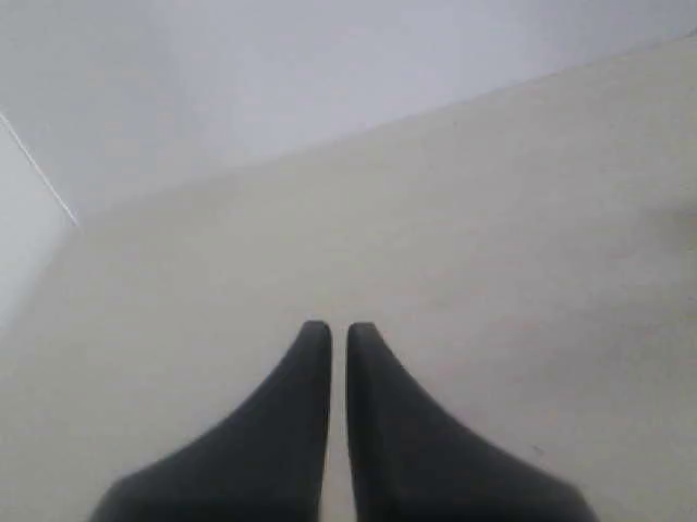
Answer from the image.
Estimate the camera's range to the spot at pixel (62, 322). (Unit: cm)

52.9

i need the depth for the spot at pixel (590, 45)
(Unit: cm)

60.8

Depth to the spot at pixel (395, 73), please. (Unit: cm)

62.2

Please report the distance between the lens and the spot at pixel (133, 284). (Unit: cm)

54.2

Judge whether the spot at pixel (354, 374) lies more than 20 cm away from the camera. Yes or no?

No.

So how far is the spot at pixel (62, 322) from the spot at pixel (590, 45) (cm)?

63.3

